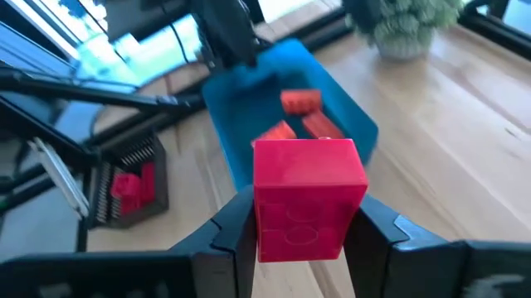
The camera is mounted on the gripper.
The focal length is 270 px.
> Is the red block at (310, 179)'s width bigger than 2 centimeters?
Yes.
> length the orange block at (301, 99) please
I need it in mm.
I'd guess 64 millimeters.
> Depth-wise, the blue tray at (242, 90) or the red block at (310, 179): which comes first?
I'd say the red block.
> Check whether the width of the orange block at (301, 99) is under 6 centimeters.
Yes.
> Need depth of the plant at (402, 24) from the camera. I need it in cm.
Close to 36.5 centimeters.
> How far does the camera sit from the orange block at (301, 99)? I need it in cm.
The camera is 42.9 centimeters from the orange block at (301, 99).
